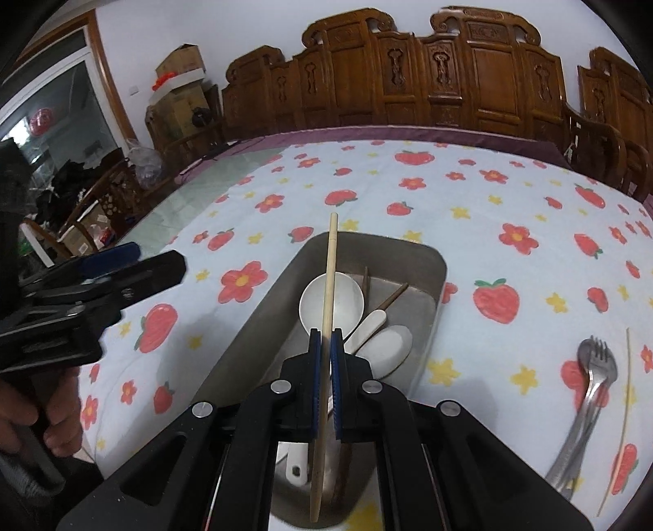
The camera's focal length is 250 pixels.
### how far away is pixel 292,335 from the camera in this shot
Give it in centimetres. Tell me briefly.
About 22.0 cm from the camera.

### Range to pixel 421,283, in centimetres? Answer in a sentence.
It's 21.0 cm away.

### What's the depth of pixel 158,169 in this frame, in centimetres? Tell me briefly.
Depth: 136.7 cm.

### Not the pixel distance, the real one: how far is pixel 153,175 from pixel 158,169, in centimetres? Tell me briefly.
~6.1 cm

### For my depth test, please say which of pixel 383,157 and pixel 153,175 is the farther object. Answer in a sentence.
That would be pixel 153,175.

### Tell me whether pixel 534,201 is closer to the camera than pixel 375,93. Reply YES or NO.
YES

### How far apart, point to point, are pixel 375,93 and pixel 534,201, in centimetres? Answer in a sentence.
I'd say 103.5 cm.

